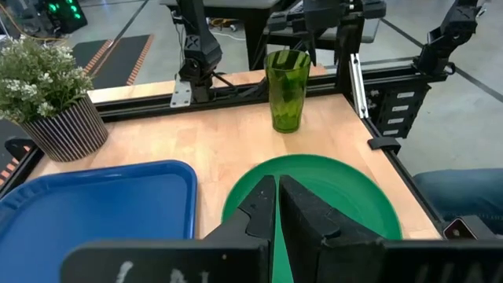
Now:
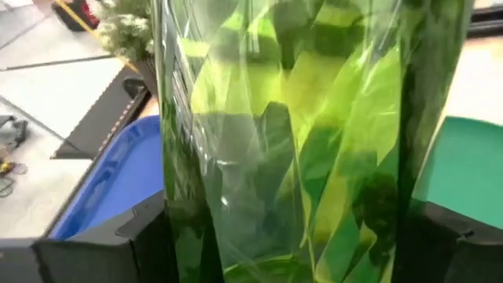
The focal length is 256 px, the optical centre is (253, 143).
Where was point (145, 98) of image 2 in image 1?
[35, 157]
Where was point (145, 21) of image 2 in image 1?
[35, 87]
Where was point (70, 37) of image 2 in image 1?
out of view
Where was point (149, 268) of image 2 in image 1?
on the gripper
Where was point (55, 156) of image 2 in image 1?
out of view
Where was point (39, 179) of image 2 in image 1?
out of view
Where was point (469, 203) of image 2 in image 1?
hidden
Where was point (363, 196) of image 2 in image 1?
moved
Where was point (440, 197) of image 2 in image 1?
hidden
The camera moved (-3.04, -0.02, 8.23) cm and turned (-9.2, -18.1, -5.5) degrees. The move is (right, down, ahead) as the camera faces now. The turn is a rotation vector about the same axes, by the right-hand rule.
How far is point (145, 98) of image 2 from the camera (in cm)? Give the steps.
Match in image 1: (35, 157)
Lens distortion: small
Corrected for the turn = (35, 157) rotated by (9.2, 18.1, 5.5) degrees = (148, 103)
Parallax in y = 103 - 98 = 5 px, too small to triangulate
Depth by eye ~ 57.5 cm
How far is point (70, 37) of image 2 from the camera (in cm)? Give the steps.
Match in image 1: out of view, so can't triangulate
Depth by eye ~ 365.3 cm
